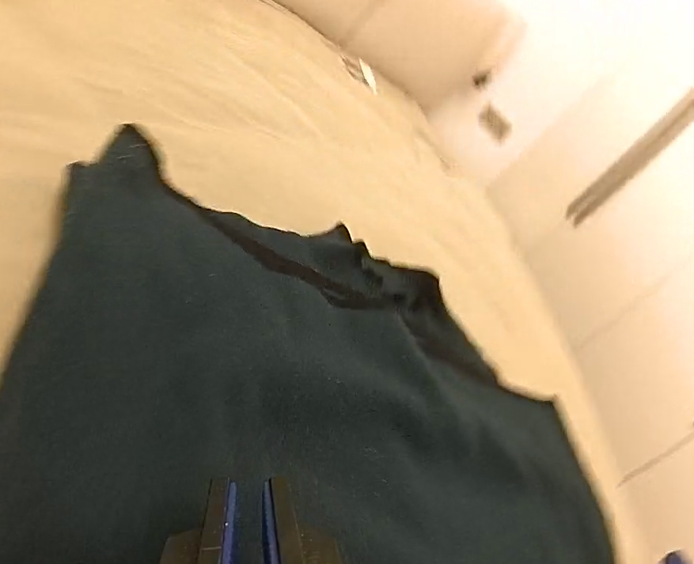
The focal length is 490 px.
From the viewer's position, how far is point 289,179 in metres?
0.452

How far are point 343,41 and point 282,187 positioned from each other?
1.429m

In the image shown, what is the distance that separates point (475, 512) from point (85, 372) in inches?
8.68

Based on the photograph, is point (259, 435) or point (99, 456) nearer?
point (99, 456)

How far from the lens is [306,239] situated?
35.8cm

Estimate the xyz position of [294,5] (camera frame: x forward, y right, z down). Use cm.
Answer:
(150.8, -12.9, -95.0)

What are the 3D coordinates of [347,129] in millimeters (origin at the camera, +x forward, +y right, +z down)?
(773, 7, -245)

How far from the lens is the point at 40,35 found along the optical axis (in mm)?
342

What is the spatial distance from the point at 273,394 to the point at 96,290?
0.275ft

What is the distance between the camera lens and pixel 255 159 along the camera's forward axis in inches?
17.01

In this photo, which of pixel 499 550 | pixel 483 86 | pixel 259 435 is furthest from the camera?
pixel 483 86

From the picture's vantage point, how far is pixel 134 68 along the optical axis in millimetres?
411

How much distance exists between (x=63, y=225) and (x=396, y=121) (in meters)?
1.128

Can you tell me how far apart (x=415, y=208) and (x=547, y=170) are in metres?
1.735

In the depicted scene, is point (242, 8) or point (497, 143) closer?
point (242, 8)

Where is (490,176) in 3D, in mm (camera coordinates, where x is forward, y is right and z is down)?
(2329, 704, -529)

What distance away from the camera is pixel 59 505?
113 millimetres

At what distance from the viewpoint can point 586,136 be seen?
205.8cm

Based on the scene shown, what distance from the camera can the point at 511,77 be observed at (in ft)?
6.616

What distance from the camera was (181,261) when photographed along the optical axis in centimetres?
21.8

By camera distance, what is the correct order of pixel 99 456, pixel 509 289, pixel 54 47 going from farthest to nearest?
pixel 509 289
pixel 54 47
pixel 99 456

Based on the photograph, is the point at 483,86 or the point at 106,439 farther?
the point at 483,86

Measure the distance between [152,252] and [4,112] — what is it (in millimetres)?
154
